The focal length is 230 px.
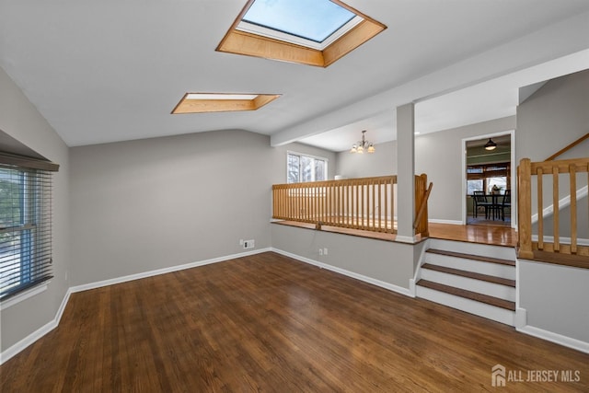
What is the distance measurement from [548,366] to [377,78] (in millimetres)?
3196

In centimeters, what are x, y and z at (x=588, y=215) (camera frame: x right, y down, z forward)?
(397, 26, 314)

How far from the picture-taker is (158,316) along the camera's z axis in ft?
8.94

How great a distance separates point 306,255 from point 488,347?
10.1 ft

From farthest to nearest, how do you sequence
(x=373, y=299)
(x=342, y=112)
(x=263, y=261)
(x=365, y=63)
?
(x=263, y=261) → (x=342, y=112) → (x=373, y=299) → (x=365, y=63)

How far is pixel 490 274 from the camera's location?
9.41 feet

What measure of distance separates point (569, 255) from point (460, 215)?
3.46 meters

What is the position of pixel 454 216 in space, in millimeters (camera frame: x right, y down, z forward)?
(3809, 483, 5551)

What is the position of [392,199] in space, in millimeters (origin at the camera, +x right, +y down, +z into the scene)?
(1451, 41, 3445)

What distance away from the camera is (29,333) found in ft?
7.30

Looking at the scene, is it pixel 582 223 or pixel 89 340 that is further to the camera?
pixel 582 223

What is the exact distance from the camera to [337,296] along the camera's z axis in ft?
10.3

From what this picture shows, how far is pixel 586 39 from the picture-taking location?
1976mm

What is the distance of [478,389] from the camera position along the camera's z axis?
1.62m

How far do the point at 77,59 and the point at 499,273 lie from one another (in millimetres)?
4549

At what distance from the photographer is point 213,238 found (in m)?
4.84

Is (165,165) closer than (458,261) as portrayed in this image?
No

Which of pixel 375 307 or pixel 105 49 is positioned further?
pixel 375 307

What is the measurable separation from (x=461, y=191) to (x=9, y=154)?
7299 millimetres

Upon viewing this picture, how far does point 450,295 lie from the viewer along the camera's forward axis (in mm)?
2797

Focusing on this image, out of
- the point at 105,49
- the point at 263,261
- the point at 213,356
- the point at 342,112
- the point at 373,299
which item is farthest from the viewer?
the point at 263,261

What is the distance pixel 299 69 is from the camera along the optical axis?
259 centimetres

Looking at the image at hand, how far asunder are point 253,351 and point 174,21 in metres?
2.58
